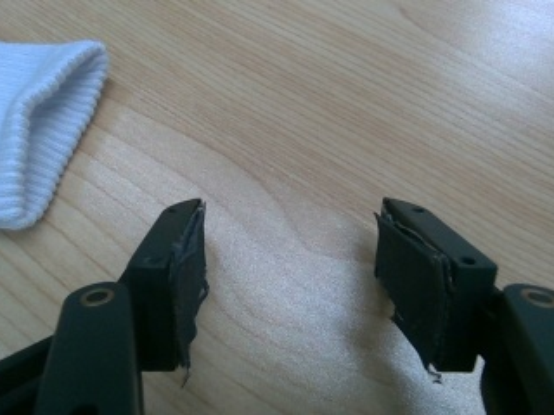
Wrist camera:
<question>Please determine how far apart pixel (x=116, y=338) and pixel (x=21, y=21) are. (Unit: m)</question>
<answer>approximately 0.160 metres</answer>
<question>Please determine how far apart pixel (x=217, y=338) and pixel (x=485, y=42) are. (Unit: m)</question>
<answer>approximately 0.150 metres</answer>
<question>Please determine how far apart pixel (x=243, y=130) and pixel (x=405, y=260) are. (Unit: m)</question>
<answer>approximately 0.074 metres</answer>
